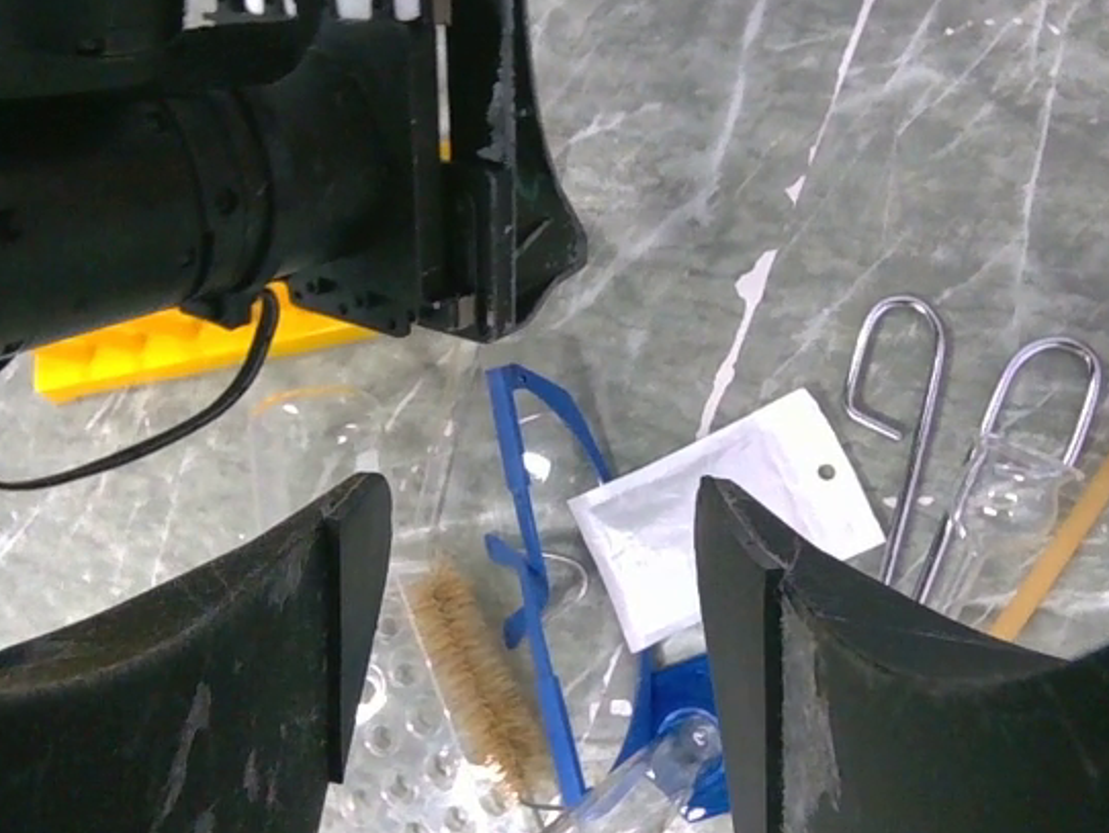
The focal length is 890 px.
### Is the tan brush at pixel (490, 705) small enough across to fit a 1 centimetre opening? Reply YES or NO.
NO

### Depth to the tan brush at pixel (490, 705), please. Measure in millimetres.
327 millimetres

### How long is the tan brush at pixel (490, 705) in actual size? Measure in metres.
0.090 metres

